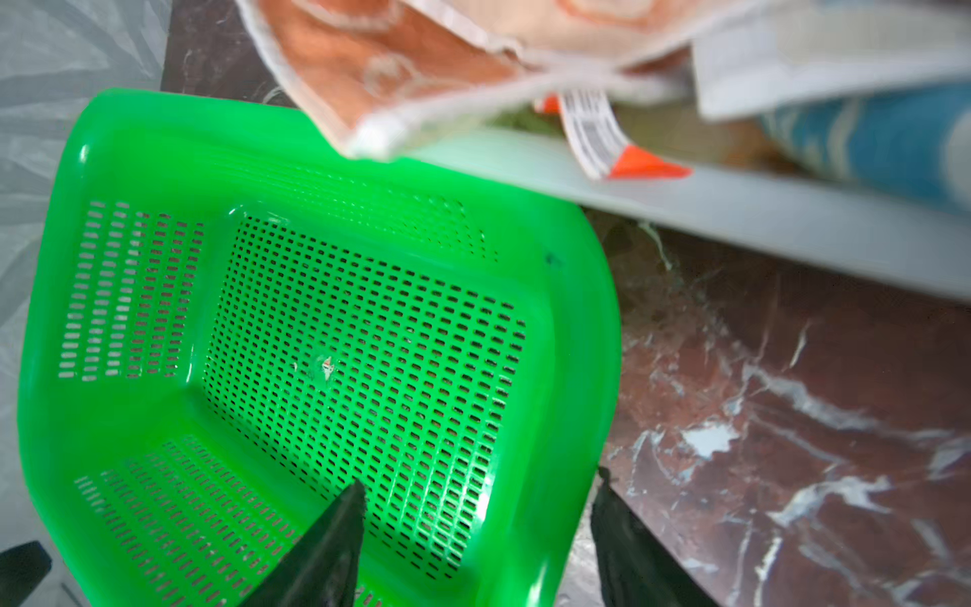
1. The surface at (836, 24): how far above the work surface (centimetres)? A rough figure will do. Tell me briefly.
Relative to the work surface, the height of the surface at (836, 24) is 11 cm.
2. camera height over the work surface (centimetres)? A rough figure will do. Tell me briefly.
The camera is 20 cm above the work surface.
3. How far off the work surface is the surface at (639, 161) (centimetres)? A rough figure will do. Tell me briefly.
Relative to the work surface, the height of the surface at (639, 161) is 11 cm.
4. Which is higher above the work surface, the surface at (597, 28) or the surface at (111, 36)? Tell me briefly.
Of the surface at (597, 28) and the surface at (111, 36), the surface at (597, 28) is higher.
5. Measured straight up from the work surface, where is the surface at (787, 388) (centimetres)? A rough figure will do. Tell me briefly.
Measured up from the work surface, the surface at (787, 388) is at 0 cm.
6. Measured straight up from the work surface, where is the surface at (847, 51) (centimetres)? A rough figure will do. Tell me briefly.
The surface at (847, 51) is 11 cm above the work surface.
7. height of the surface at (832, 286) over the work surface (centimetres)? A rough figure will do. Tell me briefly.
Measured up from the work surface, the surface at (832, 286) is at 0 cm.
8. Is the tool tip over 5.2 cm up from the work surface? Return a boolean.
true
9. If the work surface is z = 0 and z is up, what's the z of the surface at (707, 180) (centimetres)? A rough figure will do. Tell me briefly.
Relative to the work surface, the height of the surface at (707, 180) is 11 cm.
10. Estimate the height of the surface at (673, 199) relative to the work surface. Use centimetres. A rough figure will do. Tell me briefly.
The surface at (673, 199) is 11 cm above the work surface.
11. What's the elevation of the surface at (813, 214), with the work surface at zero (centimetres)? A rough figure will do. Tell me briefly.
The surface at (813, 214) is 11 cm above the work surface.
